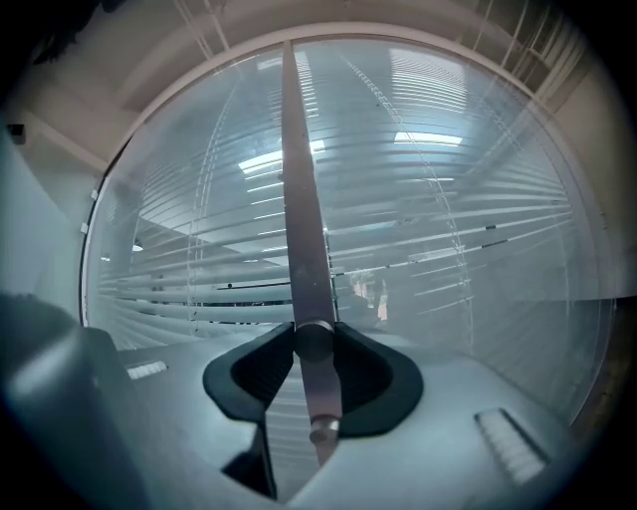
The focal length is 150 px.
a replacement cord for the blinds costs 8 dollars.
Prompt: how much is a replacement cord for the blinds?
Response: 8 dollars

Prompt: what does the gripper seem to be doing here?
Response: gripping or reaching for an upright bar

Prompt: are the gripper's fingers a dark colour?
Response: yes, the fingers are black.

Prompt: How far into the scene is the point at (309, 332), counting from the camera?
Response: 9.8cm.

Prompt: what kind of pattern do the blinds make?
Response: rows of thin stripes from the slats

